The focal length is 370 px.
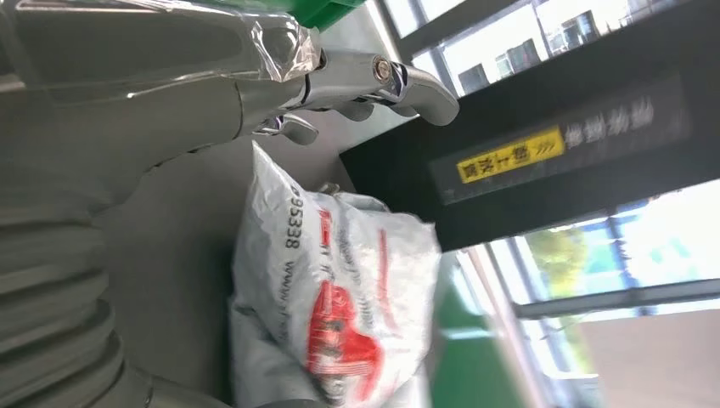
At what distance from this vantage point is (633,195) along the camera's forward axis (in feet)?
0.956

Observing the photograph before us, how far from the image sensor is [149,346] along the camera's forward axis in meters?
0.198

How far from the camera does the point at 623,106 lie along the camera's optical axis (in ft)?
0.901

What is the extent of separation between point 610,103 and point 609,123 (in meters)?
0.015

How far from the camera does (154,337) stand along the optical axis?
20.1cm

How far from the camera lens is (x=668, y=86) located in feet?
0.850

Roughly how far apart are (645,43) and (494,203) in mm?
161

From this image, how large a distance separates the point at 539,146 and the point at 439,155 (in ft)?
0.287

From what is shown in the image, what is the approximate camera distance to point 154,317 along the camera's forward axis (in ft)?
0.673

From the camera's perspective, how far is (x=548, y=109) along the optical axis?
29.8cm

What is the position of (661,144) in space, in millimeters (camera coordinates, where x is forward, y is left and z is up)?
(272, -226, 47)

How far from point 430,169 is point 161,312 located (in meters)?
0.256

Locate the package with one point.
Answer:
[340,290]

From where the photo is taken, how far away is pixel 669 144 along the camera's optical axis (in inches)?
10.64

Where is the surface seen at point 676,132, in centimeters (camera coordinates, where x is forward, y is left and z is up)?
(26.6, -23.1, 5.5)
